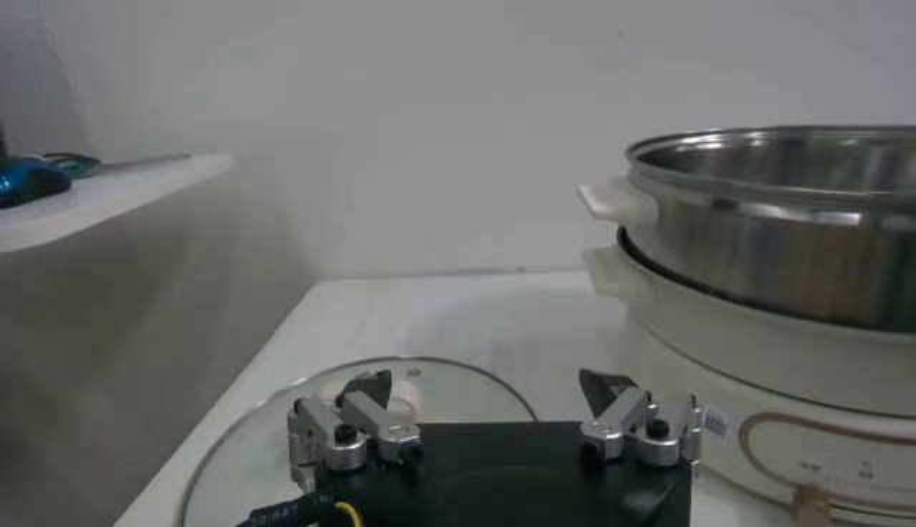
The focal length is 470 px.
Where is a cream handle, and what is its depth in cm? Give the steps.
Location: (619, 204)
Edge pixels: (584, 202), (656, 202)
Apparent size = 656 − 584 = 72 px
Physical size ≈ 5.0 cm
Distance from the camera = focal length × physical size / apparent size = 470 × 5.0 / 72 = 32.6 cm
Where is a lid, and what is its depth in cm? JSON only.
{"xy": [444, 393], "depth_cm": 45.0}
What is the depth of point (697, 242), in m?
0.289
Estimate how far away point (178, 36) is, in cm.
62.0
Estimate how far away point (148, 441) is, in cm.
88.6
